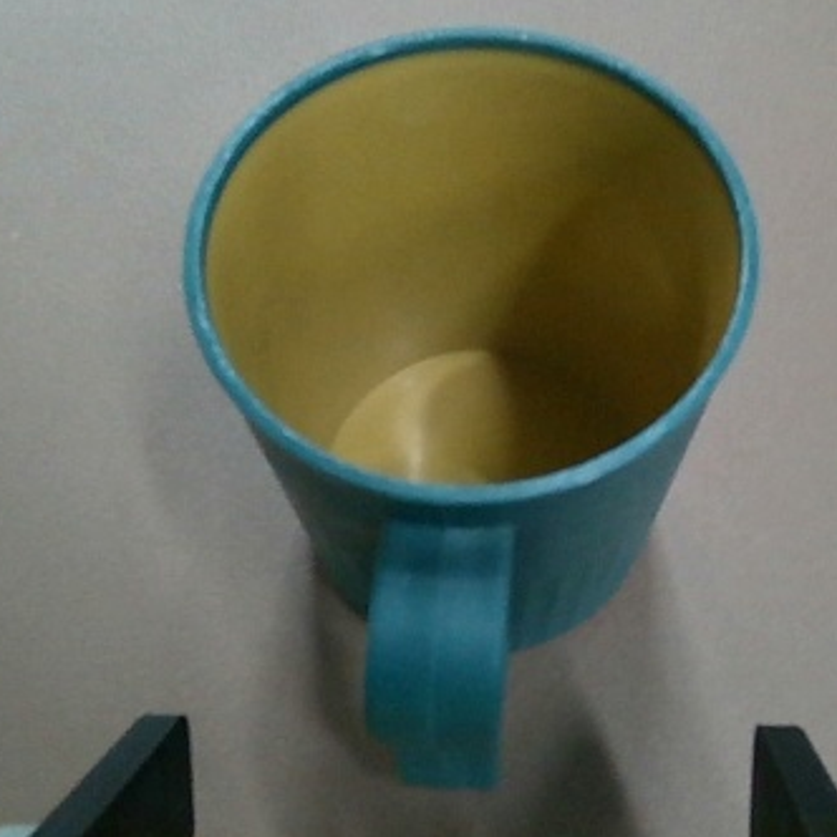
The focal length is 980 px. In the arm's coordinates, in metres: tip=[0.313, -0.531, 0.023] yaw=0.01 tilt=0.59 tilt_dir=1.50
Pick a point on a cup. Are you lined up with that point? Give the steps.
Cup: at (472, 240)
Going straight down, the gripper lands at: (473, 778)
Offset right in the picture ≈ -0.002 m
Offset up in the picture ≈ 0.107 m
Picture right, in the arm's axes = (cos(yaw), sin(yaw)) = (cos(0.01), sin(0.01)) = (1.000, 0.010)
Picture up, in the arm's axes = (-sin(yaw), cos(yaw)) = (-0.010, 1.000)
Move = offset right * picture right + offset up * picture up = -0.002 * (1.000, 0.010) + 0.107 * (-0.010, 1.000) = (-0.003, 0.107) m
Goal = tip + move = (0.313, -0.531) + (-0.003, 0.107) = (0.310, -0.424) m
Distance to move = sqrt((-0.003)^2 + 0.107^2) = 0.107 m
Lined up (within 0.02 m)? 0.107 >= 0.02, so no
